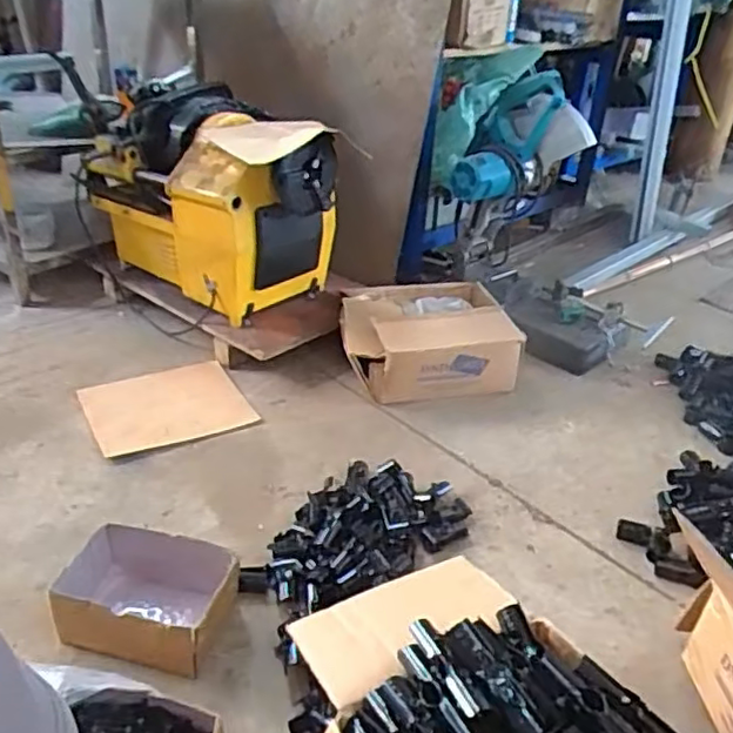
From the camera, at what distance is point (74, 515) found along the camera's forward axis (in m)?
1.18

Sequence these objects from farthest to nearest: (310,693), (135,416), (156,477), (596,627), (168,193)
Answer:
(168,193), (135,416), (156,477), (596,627), (310,693)

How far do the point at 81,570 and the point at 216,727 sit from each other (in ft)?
1.13

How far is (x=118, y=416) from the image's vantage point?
1.41 meters

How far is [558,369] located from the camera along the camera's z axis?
1.62 m

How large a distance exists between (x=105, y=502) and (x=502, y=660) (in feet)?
2.43

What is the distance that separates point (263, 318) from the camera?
162.6 centimetres

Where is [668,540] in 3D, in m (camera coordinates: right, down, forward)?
(0.491, 0.283, 1.159)

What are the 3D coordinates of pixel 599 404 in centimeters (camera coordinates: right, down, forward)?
(50.7, 8.3, 155.1)

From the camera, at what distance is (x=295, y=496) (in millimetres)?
1236

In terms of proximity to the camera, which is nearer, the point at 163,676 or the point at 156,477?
the point at 163,676

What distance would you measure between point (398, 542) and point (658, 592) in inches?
16.00

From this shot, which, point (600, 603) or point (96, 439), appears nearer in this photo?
point (600, 603)

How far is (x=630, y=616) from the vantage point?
1.06m

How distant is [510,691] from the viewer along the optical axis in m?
0.73

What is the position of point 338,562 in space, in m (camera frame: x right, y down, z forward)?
(-0.041, 0.291, 1.061)

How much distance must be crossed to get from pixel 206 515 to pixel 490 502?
1.600 feet

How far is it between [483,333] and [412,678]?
0.87 meters

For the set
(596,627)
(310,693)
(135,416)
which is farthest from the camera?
(135,416)

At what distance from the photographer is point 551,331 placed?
1.64 m

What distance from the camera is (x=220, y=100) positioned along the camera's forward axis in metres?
1.60

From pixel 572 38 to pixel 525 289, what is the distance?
0.80 meters

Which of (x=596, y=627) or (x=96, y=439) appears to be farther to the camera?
(x=96, y=439)
